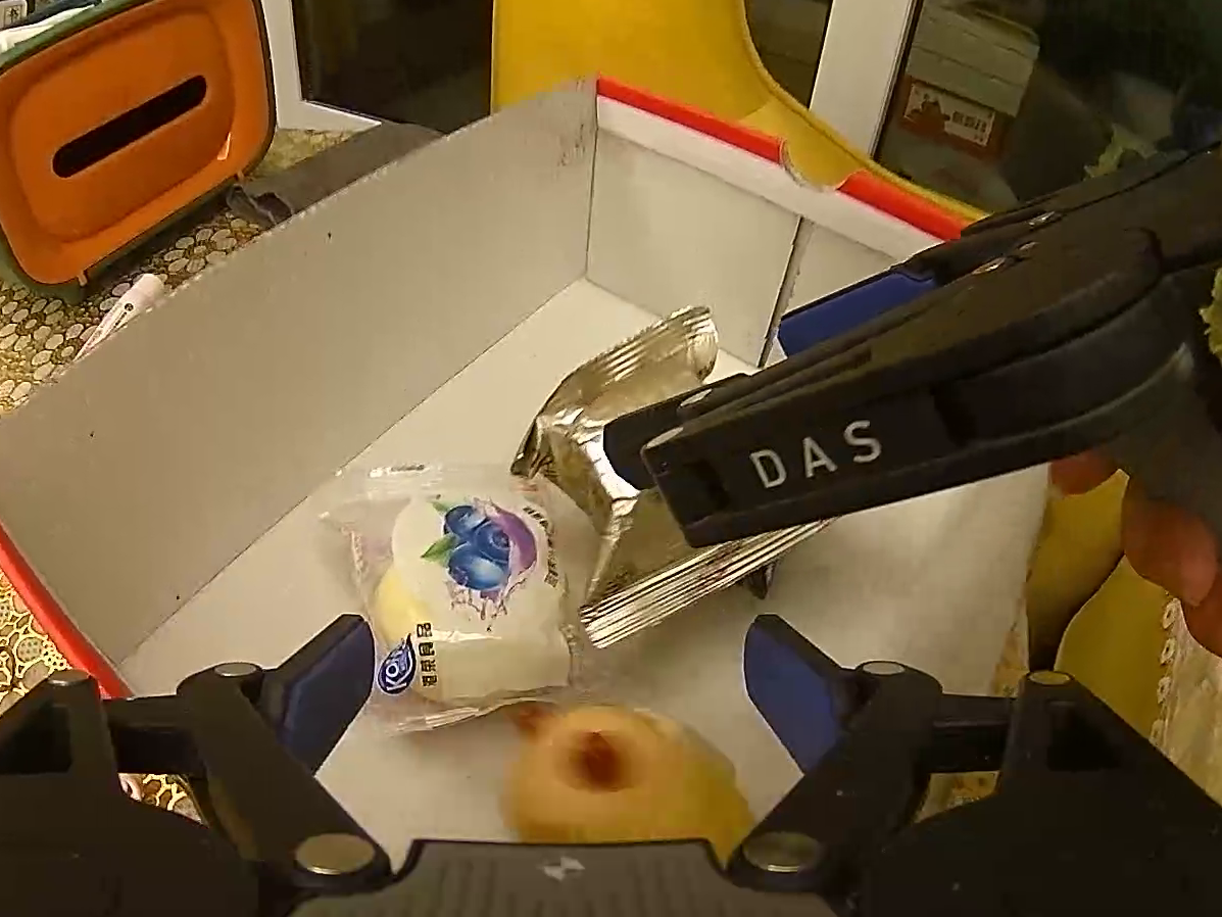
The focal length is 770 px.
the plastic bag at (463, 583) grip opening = 5.7 cm.
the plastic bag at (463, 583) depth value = 19.9 cm.
